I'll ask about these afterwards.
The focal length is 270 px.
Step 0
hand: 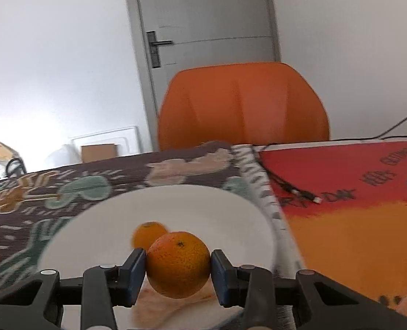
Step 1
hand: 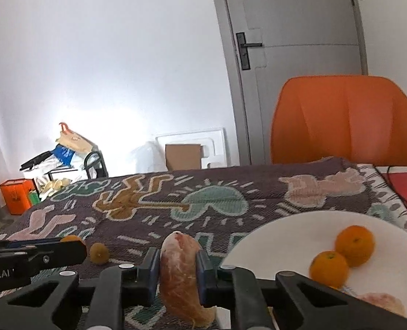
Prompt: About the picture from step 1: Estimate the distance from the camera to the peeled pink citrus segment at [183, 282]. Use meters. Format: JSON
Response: {"estimate_m": 0.1}

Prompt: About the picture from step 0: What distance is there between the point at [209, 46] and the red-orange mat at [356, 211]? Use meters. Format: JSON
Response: {"estimate_m": 1.5}

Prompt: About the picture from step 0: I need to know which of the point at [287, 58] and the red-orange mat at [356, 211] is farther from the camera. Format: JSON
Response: {"estimate": "point at [287, 58]"}

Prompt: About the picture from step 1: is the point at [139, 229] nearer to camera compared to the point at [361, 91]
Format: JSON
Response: {"estimate": true}

